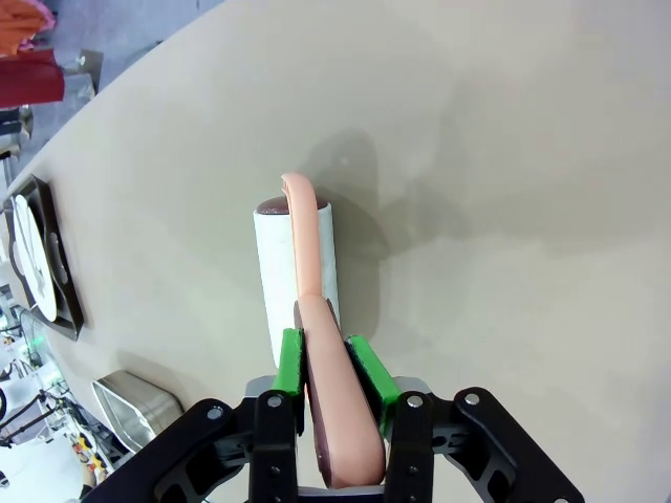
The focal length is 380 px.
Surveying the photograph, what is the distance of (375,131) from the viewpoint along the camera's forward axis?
20.2 centimetres

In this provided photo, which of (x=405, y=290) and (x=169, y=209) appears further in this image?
(x=169, y=209)

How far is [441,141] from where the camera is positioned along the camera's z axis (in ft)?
0.610

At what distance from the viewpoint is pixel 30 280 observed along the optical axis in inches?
25.28

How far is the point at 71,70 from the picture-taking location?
1820mm

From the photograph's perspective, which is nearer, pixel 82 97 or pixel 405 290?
pixel 405 290

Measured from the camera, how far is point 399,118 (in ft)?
0.633

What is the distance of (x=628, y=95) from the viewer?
13.0cm

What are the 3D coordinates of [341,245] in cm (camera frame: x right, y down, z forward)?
(0.2, -0.7, 23.5)

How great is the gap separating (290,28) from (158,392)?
42.9 centimetres

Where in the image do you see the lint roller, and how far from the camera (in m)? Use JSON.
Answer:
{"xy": [275, 272], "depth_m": 0.196}

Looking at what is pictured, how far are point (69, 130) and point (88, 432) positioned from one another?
182.2cm

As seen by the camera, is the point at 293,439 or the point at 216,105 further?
the point at 216,105

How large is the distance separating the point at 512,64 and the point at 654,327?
0.158 metres

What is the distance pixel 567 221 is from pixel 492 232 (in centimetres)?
4.1

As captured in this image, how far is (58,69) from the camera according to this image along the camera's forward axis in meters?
1.616

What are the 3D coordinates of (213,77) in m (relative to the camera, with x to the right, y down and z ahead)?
(-0.091, -0.132, 0.246)

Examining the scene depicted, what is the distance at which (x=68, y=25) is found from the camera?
1.945 meters
